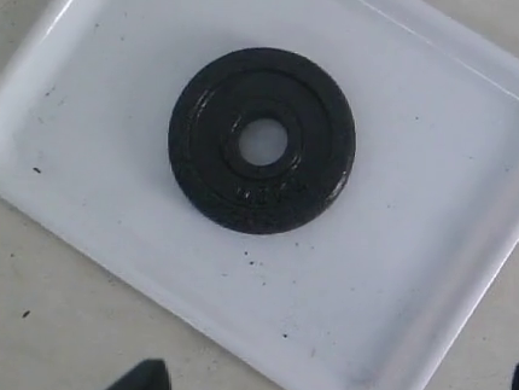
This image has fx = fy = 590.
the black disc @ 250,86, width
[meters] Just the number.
0.089
